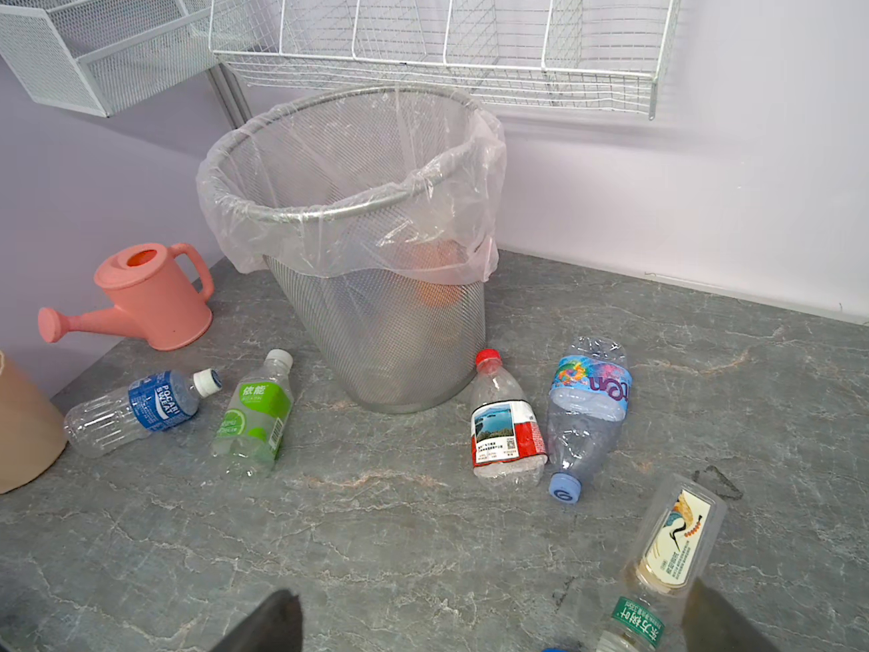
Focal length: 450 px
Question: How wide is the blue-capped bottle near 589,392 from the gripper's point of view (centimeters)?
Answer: 8.3 cm

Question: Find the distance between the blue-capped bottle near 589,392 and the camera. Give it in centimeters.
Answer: 50.7 cm

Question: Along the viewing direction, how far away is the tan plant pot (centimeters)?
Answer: 50.6 cm

